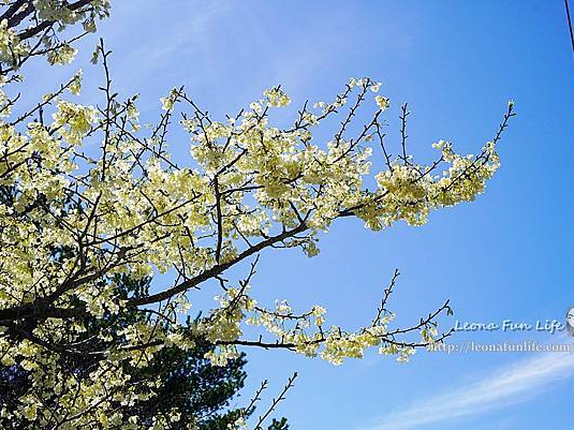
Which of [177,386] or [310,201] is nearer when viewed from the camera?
[310,201]

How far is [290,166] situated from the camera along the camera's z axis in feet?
13.9

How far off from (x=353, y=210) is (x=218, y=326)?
1.18 metres

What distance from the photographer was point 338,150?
458 centimetres

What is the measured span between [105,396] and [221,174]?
2389mm

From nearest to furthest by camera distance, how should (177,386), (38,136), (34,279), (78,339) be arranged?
(38,136) < (34,279) < (78,339) < (177,386)

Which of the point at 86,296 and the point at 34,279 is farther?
the point at 34,279

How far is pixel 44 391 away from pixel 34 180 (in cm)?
218

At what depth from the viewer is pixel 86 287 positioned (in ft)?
16.9

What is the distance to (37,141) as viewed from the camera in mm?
4365

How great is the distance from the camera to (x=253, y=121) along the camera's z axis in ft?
14.5

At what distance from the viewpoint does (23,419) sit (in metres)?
6.42

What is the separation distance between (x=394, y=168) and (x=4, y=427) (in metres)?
4.76

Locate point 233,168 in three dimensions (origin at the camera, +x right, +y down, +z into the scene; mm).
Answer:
(-374, -322, 4670)

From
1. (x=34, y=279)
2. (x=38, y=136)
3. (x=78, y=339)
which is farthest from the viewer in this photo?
(x=78, y=339)

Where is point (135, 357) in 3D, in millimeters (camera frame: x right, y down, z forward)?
(-1165, 1099, 5167)

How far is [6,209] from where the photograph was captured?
5.29 meters

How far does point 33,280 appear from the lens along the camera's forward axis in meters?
5.28

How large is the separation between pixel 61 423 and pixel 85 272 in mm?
1286

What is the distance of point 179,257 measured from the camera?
16.0ft

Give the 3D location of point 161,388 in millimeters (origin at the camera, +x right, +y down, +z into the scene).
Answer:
(-2536, 3511, 13546)

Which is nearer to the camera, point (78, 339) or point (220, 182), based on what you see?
point (220, 182)

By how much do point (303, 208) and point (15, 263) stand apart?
2399mm
